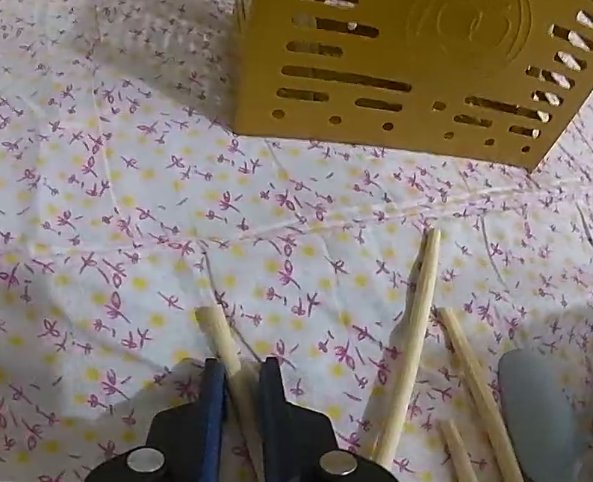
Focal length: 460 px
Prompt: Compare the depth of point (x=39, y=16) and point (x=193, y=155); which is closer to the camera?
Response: Going with point (x=193, y=155).

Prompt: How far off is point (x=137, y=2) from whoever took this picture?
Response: Roughly 211 mm.

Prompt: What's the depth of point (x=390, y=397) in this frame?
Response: It's roughly 133 mm from the lens.

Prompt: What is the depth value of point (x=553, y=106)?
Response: Close to 175 mm.

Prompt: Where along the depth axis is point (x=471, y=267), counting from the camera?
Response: About 166 mm.

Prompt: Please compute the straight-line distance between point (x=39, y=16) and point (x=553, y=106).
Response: Around 252 mm, point to point.

